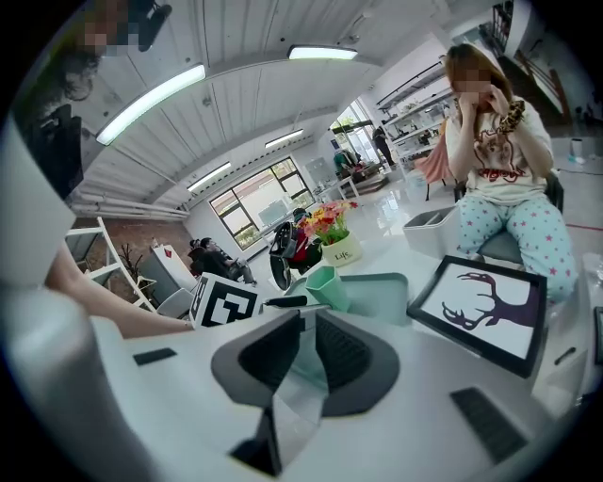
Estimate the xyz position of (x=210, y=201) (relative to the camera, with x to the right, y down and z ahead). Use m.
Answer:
(-2.930, -1.189, 3.896)

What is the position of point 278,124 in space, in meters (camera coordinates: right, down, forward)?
(-0.630, -2.754, 2.832)

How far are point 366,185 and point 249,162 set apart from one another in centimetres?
360.5

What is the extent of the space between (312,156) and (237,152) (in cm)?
264.2

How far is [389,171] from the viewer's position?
327.2cm

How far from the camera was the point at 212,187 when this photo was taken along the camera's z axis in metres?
3.78

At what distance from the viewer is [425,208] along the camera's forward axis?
5.100ft

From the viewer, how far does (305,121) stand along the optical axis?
10.541 ft

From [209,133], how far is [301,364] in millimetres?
3249

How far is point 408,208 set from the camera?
1838 mm

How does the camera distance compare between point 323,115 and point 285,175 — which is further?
point 285,175

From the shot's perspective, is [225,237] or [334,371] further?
[225,237]

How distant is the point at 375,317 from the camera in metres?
0.22

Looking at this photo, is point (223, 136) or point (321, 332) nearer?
point (321, 332)

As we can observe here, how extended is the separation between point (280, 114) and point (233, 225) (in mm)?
3340

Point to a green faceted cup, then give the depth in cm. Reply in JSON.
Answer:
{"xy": [324, 286], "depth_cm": 23.8}

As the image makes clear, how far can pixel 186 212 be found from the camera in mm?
3465

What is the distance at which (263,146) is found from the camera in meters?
3.42
